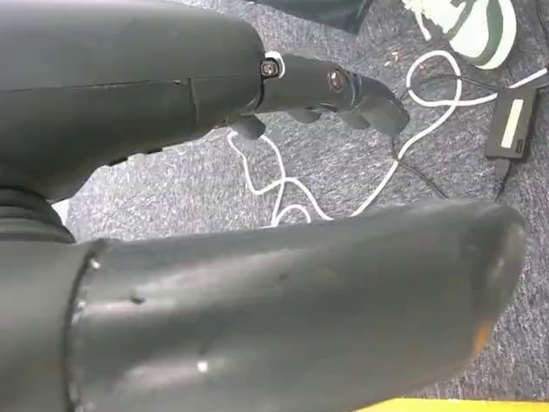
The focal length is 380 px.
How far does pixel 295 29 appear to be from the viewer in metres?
0.872

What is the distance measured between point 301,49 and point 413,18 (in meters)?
0.268

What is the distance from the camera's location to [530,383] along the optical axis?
1.417ft

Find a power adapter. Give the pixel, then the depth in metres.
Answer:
[511, 121], 0.497 metres

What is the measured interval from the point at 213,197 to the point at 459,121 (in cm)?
59.4

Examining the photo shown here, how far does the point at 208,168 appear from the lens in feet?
3.233

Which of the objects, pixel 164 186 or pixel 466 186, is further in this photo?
pixel 164 186

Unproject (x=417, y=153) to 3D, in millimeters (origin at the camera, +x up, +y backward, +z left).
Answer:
(88, -611, -240)

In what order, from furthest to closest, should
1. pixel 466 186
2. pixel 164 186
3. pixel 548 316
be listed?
pixel 164 186
pixel 466 186
pixel 548 316

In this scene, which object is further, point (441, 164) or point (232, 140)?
point (232, 140)

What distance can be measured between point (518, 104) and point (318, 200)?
0.373 meters

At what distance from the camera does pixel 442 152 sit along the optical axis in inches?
22.87

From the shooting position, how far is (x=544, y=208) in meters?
0.459

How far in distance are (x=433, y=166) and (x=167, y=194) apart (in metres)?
0.747

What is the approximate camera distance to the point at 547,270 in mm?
443

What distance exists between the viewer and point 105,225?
4.203ft

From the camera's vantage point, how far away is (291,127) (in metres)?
0.821

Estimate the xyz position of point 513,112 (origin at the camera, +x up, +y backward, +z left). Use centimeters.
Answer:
(13.1, -49.9, -33.6)
